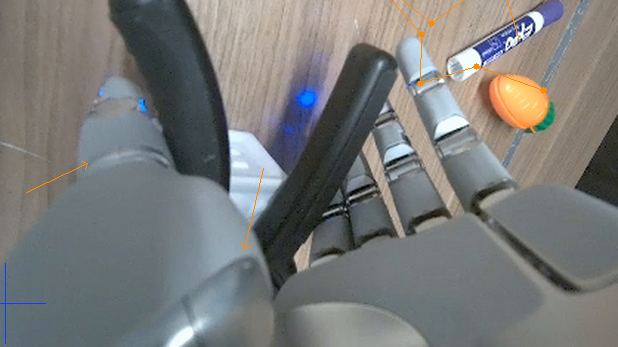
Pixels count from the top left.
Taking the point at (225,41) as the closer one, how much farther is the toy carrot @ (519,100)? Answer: 9.7cm
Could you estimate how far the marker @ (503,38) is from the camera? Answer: 23.9cm
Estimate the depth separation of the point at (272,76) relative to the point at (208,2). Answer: 3.1cm
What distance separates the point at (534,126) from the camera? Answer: 30.0cm
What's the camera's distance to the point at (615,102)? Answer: 43.9cm
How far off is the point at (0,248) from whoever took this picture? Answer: 16.4cm
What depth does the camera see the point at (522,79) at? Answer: 26.4cm
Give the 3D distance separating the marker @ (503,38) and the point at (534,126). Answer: 10.6cm
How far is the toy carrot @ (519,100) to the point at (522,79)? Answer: 1.8cm
